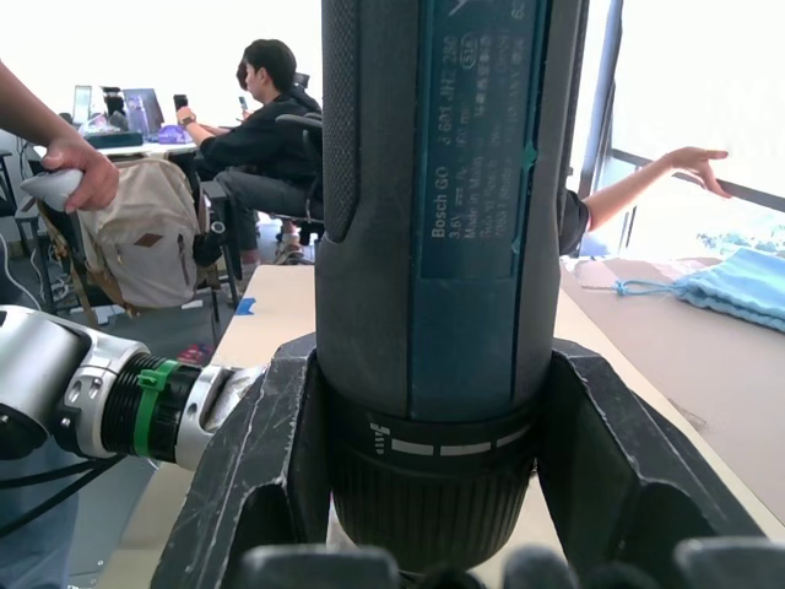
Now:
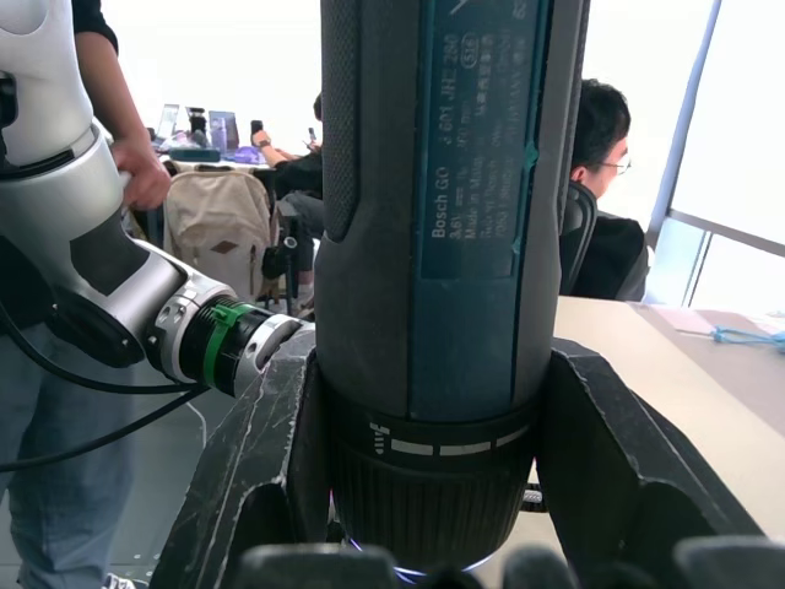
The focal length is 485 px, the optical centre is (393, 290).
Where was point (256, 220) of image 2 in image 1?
[179, 207]
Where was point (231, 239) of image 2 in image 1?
[154, 231]
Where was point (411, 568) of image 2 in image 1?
moved
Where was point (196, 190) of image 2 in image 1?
hidden
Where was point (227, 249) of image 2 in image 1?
[152, 242]
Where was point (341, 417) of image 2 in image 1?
on the gripper
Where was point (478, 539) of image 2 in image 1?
on the gripper
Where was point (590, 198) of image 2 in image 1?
hidden
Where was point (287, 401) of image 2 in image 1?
on the gripper
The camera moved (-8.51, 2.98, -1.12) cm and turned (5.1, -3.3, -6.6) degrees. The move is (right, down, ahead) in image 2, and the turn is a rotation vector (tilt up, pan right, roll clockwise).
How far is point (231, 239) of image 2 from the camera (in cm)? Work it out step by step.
Match in image 1: (154, 231)
Lens distortion: small
Corrected for the turn = (154, 231) rotated by (-5.1, 3.3, 6.6) degrees = (195, 251)
Parallax in x = 195 - 231 = -36 px
Pixels from centre = 195 - 393 = -198 px
Depth = (focal length * move right - pixels from centre * move ahead) / parallax = (485 * (-8.51) - (-198) * (-1.12)) / (-36) = (-4127.35 - 221.76) / (-36) = -4349.11 / (-36) = 120.8 cm
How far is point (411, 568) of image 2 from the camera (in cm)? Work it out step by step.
Match in image 1: it moved, so can't triangulate
Estimated depth: about 8.3 cm
